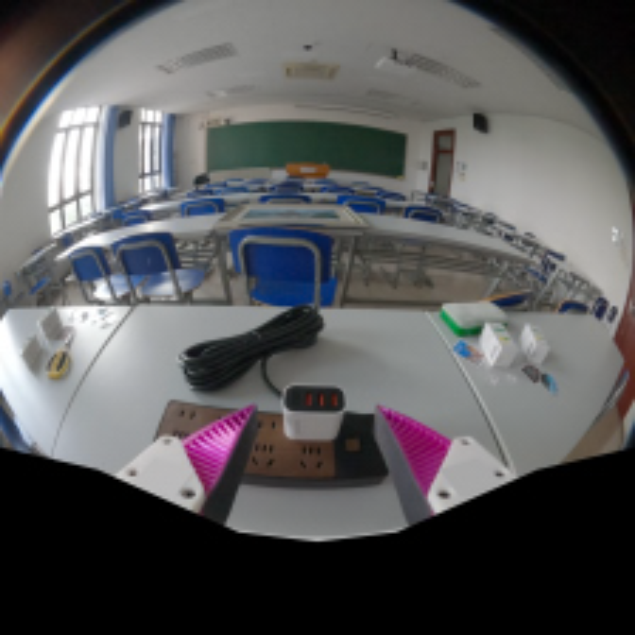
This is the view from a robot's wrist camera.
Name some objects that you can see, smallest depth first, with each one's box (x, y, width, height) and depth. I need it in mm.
1. coiled black cable: [179, 306, 144, 88]; 268 mm
2. white small box: [479, 323, 40, 43]; 313 mm
3. blue chair: [482, 289, 51, 20]; 538 mm
4. blue chair: [230, 227, 107, 79]; 868 mm
5. blue chair: [113, 232, 91, 71]; 886 mm
6. blue chair: [122, 210, 28, 17]; 1483 mm
7. blue chair: [181, 198, 43, 20]; 1647 mm
8. blue chair: [337, 196, 49, 19]; 1707 mm
9. blue chair: [403, 204, 39, 20]; 1776 mm
10. brown door: [428, 130, 28, 66]; 5253 mm
11. green chalkboard: [207, 122, 198, 57]; 5607 mm

